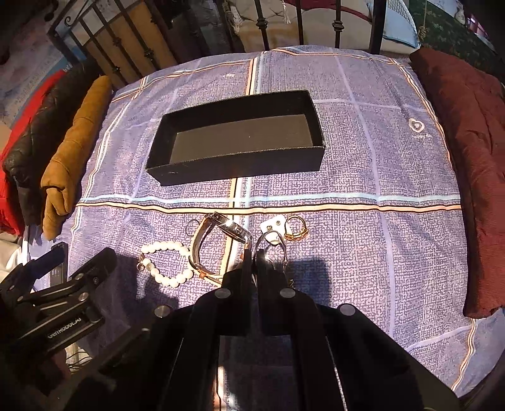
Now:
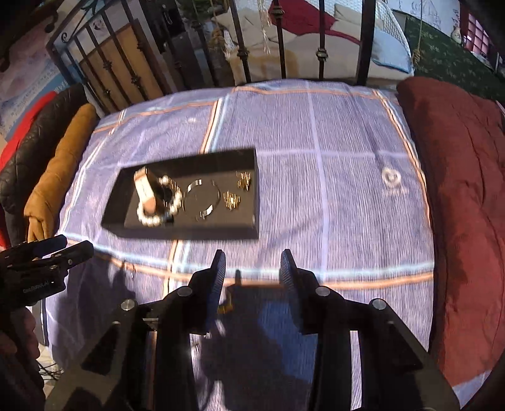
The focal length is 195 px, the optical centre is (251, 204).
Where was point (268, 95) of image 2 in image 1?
[299, 56]
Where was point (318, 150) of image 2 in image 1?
[354, 100]
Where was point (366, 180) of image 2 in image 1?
[397, 126]
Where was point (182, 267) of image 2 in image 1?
[247, 201]
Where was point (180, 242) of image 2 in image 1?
[239, 179]
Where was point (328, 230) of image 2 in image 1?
[376, 163]
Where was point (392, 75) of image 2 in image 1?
[399, 49]
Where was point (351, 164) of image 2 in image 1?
[383, 113]
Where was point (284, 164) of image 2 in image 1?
[328, 109]
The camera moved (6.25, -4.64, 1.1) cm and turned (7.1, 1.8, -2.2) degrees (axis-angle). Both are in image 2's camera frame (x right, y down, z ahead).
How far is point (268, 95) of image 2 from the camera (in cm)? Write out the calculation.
In image 1: (299, 56)
Lens distortion: too large to triangulate
Depth: about 31.1 cm
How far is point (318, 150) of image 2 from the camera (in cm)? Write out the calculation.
In image 1: (354, 100)
Lens distortion: too large to triangulate
Depth: about 24.0 cm
